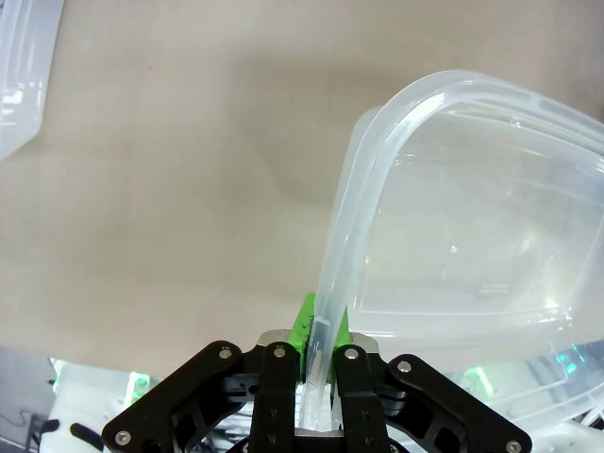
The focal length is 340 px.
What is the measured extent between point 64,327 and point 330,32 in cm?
40.2

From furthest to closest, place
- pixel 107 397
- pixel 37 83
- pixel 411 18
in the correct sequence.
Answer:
pixel 107 397
pixel 411 18
pixel 37 83

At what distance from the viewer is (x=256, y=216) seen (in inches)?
12.45

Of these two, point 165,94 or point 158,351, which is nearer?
point 165,94

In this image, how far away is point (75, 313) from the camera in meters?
0.305

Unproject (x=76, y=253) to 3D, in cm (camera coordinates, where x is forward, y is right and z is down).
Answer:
(28.1, -20.7, 1.9)

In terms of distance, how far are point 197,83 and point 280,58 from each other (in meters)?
0.073

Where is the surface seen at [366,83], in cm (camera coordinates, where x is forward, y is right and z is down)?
(29.3, 6.7, -14.0)

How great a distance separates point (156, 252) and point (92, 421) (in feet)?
1.050

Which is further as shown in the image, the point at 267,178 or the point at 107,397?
the point at 107,397

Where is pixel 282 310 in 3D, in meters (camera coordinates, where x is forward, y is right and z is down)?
(0.371, -0.013, 0.085)

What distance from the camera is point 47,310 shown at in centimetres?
29.4

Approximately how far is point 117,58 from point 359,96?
215 millimetres

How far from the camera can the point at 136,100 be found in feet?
0.801

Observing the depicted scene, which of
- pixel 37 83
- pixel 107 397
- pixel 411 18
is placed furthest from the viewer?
pixel 107 397

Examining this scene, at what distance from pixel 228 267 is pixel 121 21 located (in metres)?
0.246

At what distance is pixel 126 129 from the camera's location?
25.1 centimetres

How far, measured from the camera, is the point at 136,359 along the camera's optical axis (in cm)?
34.8

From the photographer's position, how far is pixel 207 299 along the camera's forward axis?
0.339 metres

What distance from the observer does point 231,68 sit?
0.257 meters

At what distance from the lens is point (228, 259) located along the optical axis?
0.326m

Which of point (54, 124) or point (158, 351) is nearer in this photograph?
point (54, 124)

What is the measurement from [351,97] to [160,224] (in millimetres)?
209
